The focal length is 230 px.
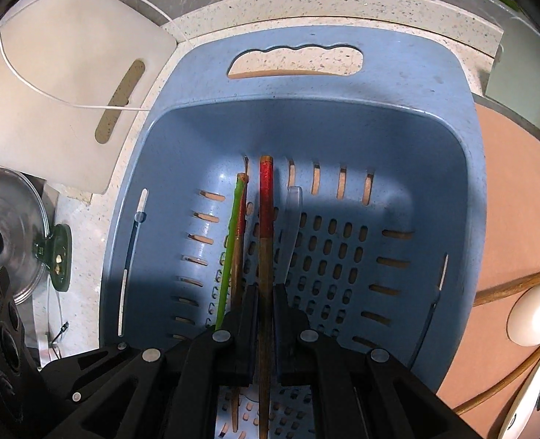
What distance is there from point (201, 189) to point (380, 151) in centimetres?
13.0

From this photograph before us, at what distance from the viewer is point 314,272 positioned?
142 mm

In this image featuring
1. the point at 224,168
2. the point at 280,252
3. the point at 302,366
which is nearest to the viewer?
the point at 302,366

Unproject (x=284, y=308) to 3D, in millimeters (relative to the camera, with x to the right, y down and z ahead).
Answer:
(7, 40, 95)

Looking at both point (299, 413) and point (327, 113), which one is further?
point (299, 413)

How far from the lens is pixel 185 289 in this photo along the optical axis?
0.168 metres

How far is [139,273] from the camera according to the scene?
0.131 metres

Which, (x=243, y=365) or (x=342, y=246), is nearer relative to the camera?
(x=243, y=365)

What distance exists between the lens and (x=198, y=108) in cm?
11.2

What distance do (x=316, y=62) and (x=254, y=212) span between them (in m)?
0.158

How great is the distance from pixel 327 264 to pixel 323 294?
0.064 ft

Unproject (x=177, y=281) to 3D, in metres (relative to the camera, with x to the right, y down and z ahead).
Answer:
(-0.073, 0.048, 0.164)

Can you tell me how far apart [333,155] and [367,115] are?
44 mm

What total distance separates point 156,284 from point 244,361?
0.355 ft

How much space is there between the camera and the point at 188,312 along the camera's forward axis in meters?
0.167

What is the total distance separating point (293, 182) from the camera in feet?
0.510

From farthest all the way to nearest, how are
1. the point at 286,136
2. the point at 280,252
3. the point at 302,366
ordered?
the point at 280,252 > the point at 286,136 > the point at 302,366

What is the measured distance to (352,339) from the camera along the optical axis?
124mm

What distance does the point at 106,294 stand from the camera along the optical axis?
0.110m

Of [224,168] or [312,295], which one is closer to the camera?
[312,295]

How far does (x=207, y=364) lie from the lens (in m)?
0.059

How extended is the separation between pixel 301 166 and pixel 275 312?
9.6 centimetres

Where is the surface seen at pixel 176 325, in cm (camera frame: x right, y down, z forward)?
(-7.9, 8.8, 16.4)
